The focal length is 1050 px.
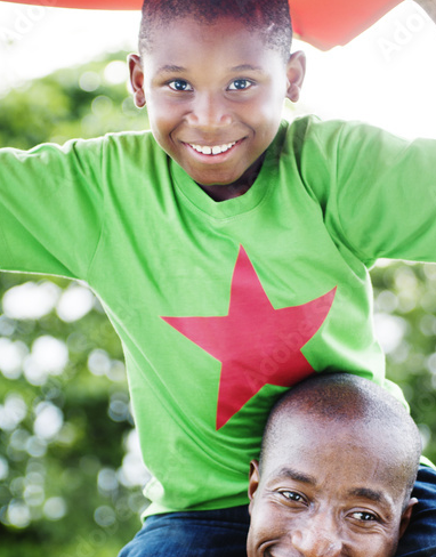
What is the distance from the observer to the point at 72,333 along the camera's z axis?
12.9m

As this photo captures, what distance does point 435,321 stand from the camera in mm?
16086

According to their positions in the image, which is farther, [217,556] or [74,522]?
[74,522]

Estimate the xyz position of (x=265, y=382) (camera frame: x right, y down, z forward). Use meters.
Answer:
(0.13, 0.29, 2.86)

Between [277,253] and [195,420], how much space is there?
0.53 metres

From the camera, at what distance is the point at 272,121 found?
272 cm

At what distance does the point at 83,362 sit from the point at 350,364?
1010 centimetres

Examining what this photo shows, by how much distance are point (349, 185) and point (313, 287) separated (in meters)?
0.28

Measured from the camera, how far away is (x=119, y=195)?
294 cm

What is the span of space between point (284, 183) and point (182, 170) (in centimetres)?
31

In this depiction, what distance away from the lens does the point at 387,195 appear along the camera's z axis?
106 inches

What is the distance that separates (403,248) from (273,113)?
1.59ft

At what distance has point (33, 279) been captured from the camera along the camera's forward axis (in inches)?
509

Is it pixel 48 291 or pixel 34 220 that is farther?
pixel 48 291

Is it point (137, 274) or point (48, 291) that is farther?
point (48, 291)

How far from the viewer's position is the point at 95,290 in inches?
118

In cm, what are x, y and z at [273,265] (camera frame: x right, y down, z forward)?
(15, -3, 277)

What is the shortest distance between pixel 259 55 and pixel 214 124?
0.23 m

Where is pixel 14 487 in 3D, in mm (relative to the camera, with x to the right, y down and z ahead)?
(-2330, 2393, 11882)

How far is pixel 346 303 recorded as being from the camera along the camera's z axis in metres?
2.86

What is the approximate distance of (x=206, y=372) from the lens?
2822 mm
